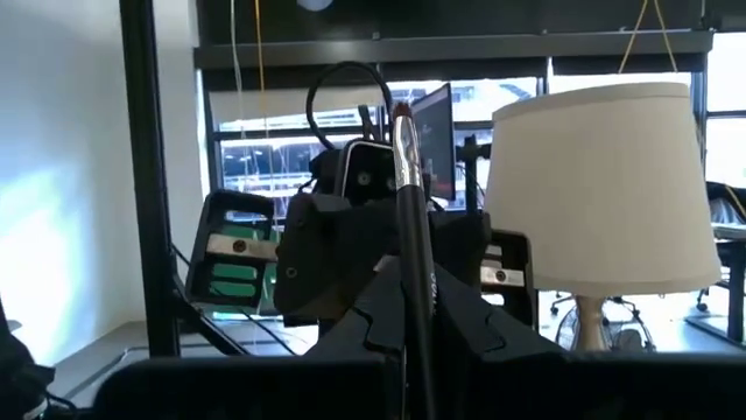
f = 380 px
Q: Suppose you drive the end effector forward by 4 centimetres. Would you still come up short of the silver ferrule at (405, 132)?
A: nope
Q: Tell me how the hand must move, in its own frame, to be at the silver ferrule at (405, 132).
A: left 0.3 centimetres, up 3.8 centimetres and forward 1.7 centimetres
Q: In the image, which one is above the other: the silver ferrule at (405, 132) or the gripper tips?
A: the silver ferrule at (405, 132)
